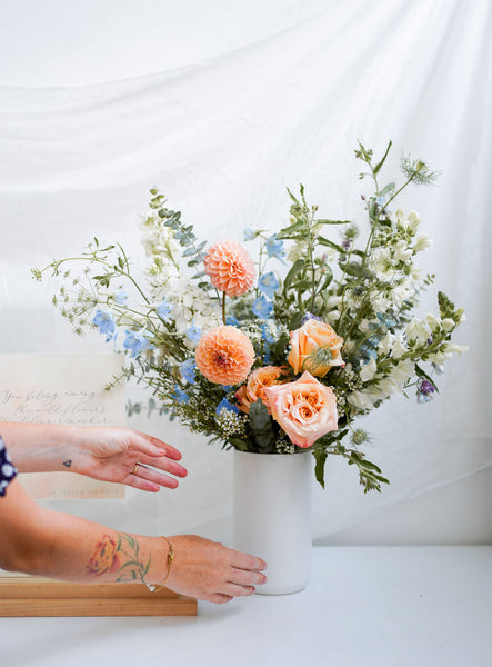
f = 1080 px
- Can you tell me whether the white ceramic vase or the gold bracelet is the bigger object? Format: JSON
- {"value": "white ceramic vase"}
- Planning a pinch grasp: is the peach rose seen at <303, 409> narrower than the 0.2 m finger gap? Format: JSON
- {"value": true}
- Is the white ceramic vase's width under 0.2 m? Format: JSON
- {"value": true}
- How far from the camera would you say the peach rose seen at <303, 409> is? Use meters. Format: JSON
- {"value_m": 1.38}
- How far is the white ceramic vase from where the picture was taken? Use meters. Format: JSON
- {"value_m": 1.51}
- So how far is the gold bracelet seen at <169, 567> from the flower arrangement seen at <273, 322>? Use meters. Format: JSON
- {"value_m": 0.35}
